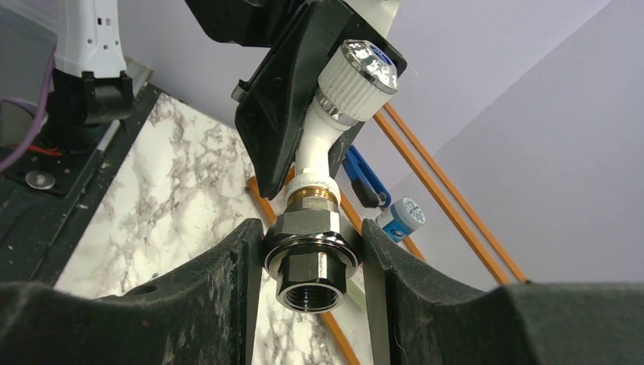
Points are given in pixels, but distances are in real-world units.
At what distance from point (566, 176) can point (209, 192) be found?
2.356 feet

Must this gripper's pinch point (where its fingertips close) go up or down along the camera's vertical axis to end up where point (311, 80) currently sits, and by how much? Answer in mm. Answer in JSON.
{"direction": "up", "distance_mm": 79}

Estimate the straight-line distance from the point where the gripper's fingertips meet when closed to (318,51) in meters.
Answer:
0.104

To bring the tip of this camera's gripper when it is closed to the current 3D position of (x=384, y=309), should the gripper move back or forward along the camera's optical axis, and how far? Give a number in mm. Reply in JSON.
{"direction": "back", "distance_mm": 65}

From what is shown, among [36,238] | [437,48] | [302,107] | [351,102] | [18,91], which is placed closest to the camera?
[351,102]

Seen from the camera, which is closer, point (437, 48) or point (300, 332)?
point (300, 332)

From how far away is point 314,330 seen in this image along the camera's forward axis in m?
0.579

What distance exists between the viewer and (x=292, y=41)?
7.77 inches

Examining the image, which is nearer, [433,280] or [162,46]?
[433,280]

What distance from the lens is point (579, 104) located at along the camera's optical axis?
2.308 feet

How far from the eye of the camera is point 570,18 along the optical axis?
0.743 metres

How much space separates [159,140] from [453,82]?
27.11 inches

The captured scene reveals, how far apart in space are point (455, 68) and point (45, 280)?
86.3cm

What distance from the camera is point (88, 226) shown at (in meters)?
0.444

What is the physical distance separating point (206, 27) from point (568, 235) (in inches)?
28.03

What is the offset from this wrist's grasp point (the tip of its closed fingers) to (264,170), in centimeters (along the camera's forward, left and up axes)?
(3.5, 2.8, 2.7)

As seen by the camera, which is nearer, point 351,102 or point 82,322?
point 82,322

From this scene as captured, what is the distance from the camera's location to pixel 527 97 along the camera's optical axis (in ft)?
2.637

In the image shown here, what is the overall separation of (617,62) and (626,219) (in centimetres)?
33.7

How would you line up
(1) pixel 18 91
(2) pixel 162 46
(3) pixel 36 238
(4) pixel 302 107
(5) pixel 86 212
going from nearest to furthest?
(4) pixel 302 107
(3) pixel 36 238
(5) pixel 86 212
(1) pixel 18 91
(2) pixel 162 46

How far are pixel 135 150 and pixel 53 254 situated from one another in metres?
0.223

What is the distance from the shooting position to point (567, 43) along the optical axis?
2.527 ft

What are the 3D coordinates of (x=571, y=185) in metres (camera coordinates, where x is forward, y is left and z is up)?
(0.658, -0.501, -0.001)

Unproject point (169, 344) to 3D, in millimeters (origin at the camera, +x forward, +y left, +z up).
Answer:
(58, 27, -28)

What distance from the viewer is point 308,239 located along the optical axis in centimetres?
12.3

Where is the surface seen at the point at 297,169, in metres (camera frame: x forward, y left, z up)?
(0.170, 0.014, 0.007)

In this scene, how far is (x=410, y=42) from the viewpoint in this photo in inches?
29.18
